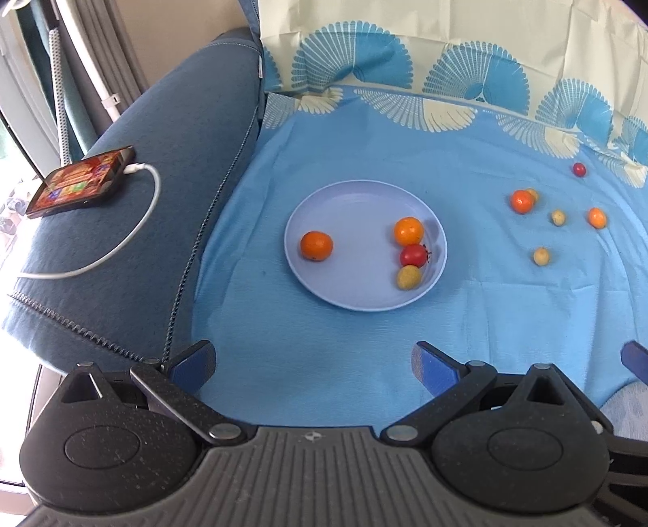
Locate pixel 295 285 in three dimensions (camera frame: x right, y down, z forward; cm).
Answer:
(-2.2, 1.7, 34.1)

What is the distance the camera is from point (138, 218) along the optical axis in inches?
9.59

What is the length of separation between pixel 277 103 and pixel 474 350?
0.559 metres

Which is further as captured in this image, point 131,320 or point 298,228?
point 298,228

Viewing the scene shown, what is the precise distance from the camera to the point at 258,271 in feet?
1.164

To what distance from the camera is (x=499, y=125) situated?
49.2 cm

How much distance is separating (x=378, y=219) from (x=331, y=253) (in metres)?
0.079

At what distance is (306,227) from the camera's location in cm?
37.5

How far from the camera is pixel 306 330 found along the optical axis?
313 millimetres

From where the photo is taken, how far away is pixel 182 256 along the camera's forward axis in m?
0.315

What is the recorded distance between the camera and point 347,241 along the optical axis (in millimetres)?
366

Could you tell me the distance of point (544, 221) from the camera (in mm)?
368

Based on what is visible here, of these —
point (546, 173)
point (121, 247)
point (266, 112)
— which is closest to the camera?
point (121, 247)

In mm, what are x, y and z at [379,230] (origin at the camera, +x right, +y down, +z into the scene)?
(80, -51, 370)

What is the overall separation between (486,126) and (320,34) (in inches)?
15.01

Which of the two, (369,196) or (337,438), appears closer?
(337,438)

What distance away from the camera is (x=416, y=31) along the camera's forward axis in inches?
16.97

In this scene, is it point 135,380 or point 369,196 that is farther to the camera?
point 369,196

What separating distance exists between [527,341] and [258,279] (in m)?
0.329

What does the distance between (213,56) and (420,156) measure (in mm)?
426

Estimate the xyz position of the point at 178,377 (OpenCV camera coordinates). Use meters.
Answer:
(-0.049, 0.038, 0.094)

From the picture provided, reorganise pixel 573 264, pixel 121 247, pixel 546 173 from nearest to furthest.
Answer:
pixel 121 247
pixel 573 264
pixel 546 173

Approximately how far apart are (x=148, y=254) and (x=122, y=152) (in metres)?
0.116
